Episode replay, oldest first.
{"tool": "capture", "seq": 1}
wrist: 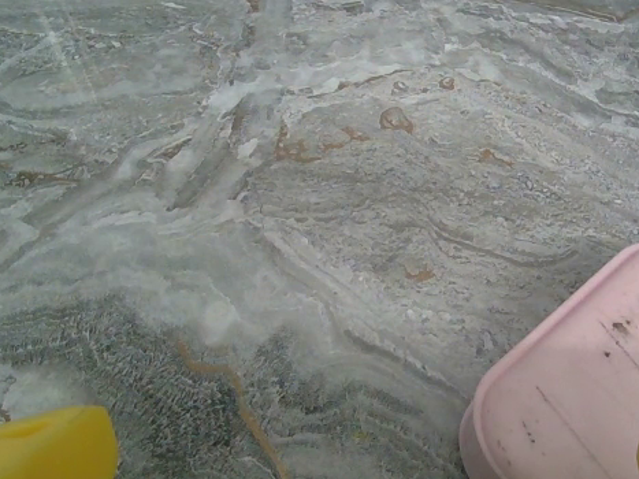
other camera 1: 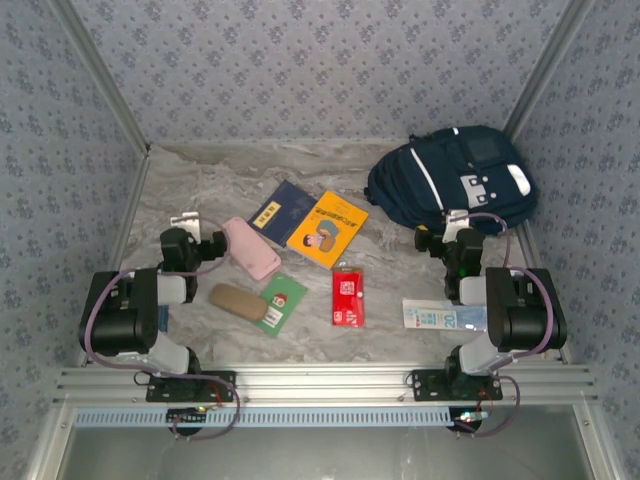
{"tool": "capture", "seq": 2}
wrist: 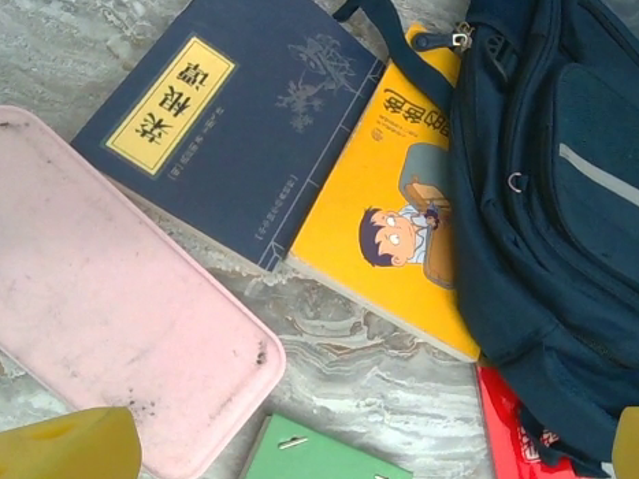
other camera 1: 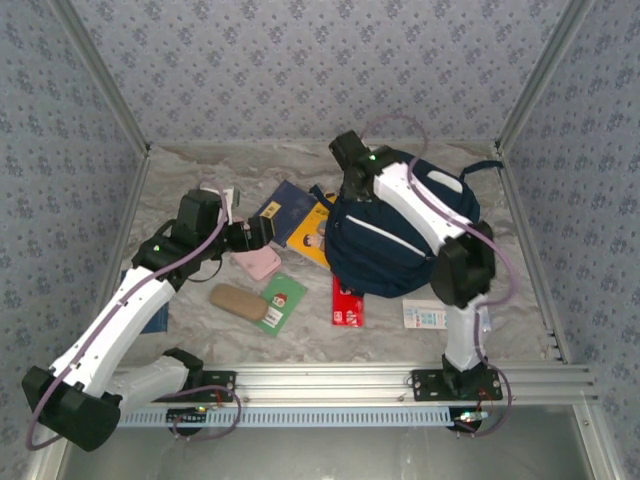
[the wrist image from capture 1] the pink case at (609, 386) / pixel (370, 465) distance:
0.064 m
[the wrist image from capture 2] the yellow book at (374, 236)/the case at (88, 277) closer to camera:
The case
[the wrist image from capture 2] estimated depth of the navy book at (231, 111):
0.341 m
